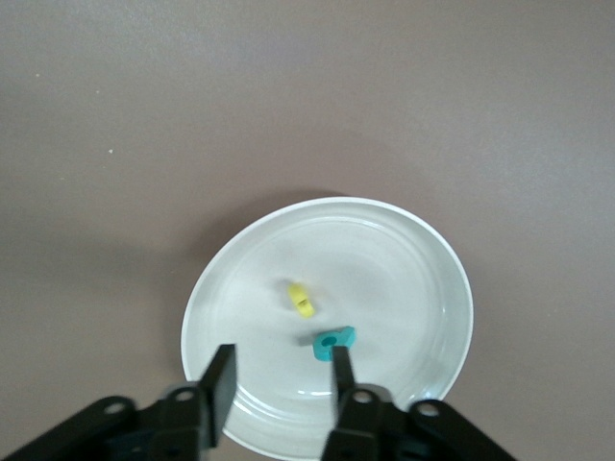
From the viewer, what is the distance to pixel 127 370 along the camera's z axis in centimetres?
26.1

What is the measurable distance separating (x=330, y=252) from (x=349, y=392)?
139 millimetres

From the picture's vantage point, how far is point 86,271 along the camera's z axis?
0.784 ft

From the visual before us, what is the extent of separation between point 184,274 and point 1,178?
0.120 metres

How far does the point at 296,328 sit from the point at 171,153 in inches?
5.71

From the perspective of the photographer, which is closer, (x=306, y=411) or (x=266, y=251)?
(x=266, y=251)

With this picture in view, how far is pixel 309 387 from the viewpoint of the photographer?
281mm

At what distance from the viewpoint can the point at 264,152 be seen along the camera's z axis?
0.235 m

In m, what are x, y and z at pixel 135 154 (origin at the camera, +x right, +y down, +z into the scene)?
(-0.106, -0.047, 0.225)

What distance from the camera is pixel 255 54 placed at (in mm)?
220

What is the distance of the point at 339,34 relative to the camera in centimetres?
22.3

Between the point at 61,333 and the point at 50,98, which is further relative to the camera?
the point at 61,333

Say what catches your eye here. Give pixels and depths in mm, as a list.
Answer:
- yellow letter (301, 299): 256 mm

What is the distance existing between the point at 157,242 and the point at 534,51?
27.7cm

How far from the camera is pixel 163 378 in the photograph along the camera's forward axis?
267 millimetres

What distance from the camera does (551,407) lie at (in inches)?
12.87

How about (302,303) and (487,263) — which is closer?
(302,303)

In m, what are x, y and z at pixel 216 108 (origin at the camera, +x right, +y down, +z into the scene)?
(-0.056, -0.075, 0.224)
